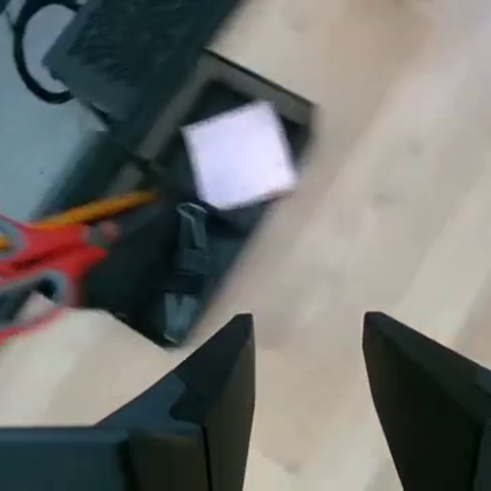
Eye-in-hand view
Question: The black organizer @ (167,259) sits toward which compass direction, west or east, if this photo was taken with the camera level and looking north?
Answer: west

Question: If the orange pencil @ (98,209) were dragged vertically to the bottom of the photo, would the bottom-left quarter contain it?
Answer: yes

